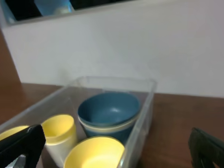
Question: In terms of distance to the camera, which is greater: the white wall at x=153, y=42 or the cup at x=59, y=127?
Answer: white wall

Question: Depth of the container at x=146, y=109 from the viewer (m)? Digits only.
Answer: 0.31

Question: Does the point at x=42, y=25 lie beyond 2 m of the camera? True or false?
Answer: False

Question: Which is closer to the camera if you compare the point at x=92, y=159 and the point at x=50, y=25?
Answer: point at x=92, y=159

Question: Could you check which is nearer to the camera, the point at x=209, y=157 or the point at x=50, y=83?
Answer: point at x=209, y=157

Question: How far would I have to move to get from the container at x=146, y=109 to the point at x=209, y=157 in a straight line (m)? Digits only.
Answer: 0.24

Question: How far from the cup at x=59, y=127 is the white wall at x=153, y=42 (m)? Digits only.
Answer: 0.46

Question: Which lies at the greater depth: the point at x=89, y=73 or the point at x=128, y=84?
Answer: point at x=89, y=73

